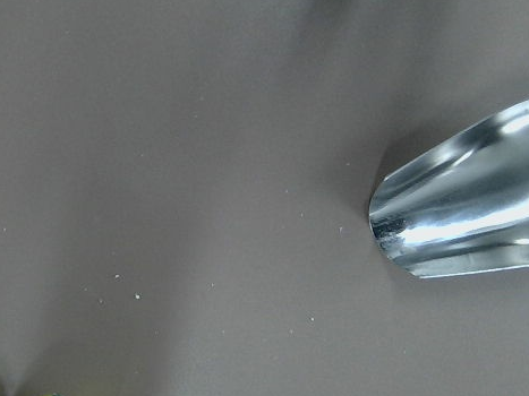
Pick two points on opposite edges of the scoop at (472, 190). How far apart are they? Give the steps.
True span ≈ 8.7 cm
Opposite edges: (464, 129), (483, 271)
Span in pixels = √((483 − 464)² + (271 − 129)²) = 143 px
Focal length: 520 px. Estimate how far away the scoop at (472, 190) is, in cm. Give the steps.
Distance = focal length × true span / span in pixels = 520 × 8.7 / 143 = 31.6 cm
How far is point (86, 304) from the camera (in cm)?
35.5
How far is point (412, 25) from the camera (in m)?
0.337
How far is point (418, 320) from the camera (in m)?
0.346
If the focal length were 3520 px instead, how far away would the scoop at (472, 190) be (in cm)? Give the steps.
Distance = focal length × true span / span in pixels = 3520 × 8.7 / 143 = 214.2 cm
